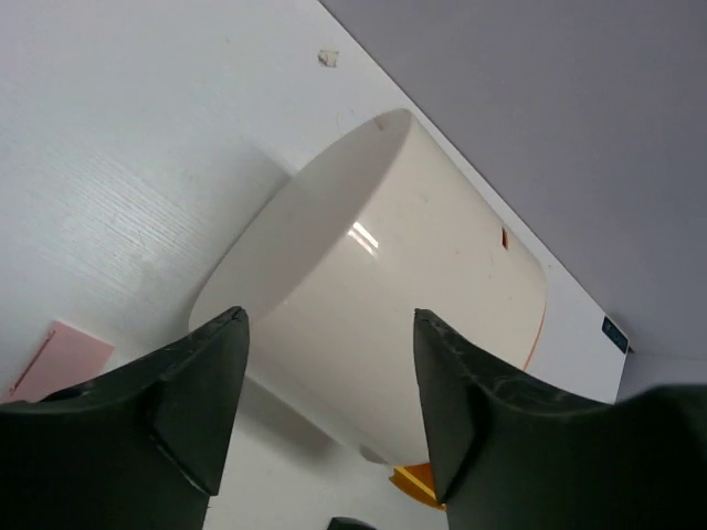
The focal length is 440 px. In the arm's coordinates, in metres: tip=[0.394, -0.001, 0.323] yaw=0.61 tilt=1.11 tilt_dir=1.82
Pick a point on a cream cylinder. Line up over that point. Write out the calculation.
Cream cylinder: at (379, 232)
Where the gripper would land: (148, 315)
Gap right in the image ≈ 0.070 m
Gap up in the image ≈ 0.048 m
Image right, in the arm's axes = (cos(yaw), sin(yaw)) = (cos(0.61), sin(0.61)) = (0.820, 0.573)
Image up, in the arm's axes = (-sin(yaw), cos(yaw)) = (-0.573, 0.820)
Move = gap right · image right + gap up · image up = 0.070 · (0.820, 0.573) + 0.048 · (-0.573, 0.820) = (0.030, 0.079) m
Target = tip + move = (0.394, -0.001) + (0.030, 0.079) = (0.424, 0.078) m
Distance to move = √(0.030² + 0.079²) = 0.085 m
Lined up already (within 0.02 m)? 0.085 ≥ 0.02, so no
